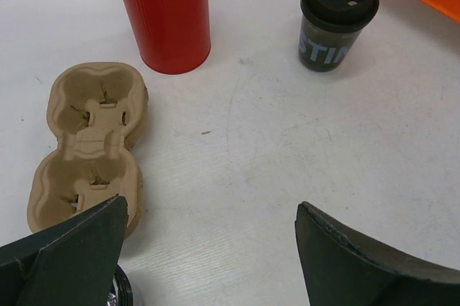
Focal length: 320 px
<question>To push the cup carrier at x=88, y=146 off the farther of the photo's left and right edges, which side of it do I poke, left or right? Format: JSON</question>
<answer>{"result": "left"}</answer>
<question>Would a robot be mistaken if it reported that the red cup at x=165, y=15 appears right of the cup carrier at x=88, y=146 in the camera image? Format: JSON</question>
<answer>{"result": "no"}</answer>
<question>Which direction in the camera image, right or left, would you advise sending the gripper so it ends up farther from the red cup at x=165, y=15? Format: JSON</question>
<answer>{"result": "right"}</answer>
